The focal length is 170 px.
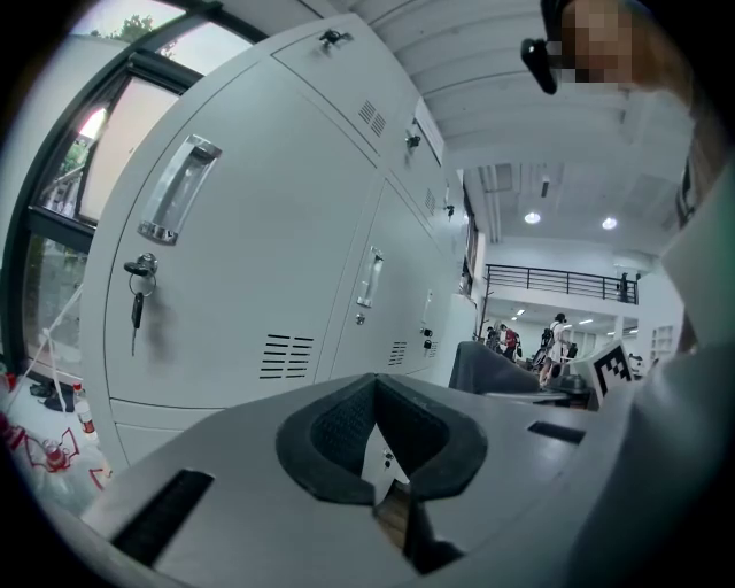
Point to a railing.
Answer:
[557, 277]

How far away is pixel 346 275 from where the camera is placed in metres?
0.270

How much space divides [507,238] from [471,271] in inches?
87.10

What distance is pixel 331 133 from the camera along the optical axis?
205mm

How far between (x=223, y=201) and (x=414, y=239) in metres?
0.390

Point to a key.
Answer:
(139, 291)

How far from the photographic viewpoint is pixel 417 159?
0.398 meters

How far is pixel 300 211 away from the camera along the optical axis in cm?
19.8

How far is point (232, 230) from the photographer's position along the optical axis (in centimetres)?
14.5

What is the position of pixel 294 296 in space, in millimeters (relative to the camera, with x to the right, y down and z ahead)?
(-96, 5, 210)

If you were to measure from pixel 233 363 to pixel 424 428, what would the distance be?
0.666 feet

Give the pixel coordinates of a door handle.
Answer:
(178,190)

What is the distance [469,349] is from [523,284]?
22.830 ft

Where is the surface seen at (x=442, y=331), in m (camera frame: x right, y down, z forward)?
(0.314, 0.167, 0.707)

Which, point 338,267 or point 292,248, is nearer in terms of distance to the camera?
point 292,248

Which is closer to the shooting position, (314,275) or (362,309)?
(314,275)

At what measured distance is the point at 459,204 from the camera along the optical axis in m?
0.743

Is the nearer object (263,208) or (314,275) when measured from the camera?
(263,208)

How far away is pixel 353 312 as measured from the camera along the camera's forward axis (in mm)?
293

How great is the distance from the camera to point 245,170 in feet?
0.457
